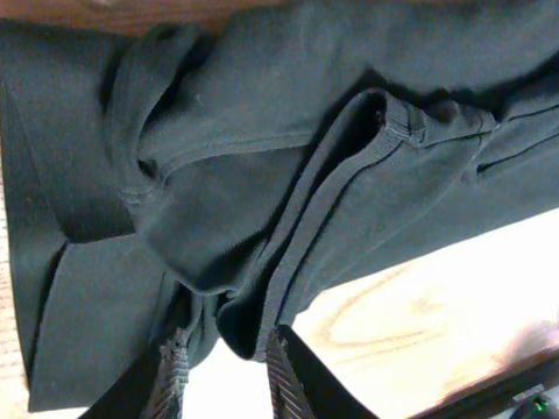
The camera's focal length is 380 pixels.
(1) What distance is the black garment near (236, 139) from the robot's fingertips? Use a full sentence.
Solution: The straight-line distance between the gripper tips and the black garment near (236, 139) is 11.6 centimeters.
